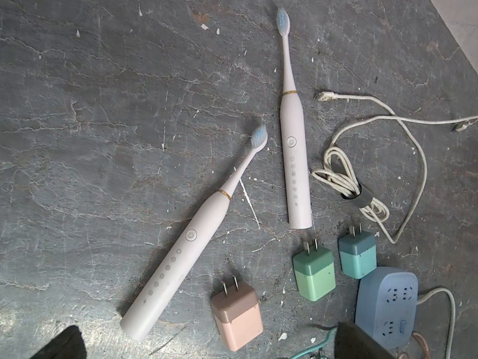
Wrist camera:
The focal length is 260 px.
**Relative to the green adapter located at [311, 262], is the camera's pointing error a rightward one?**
No.

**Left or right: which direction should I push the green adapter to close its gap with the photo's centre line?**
Left.

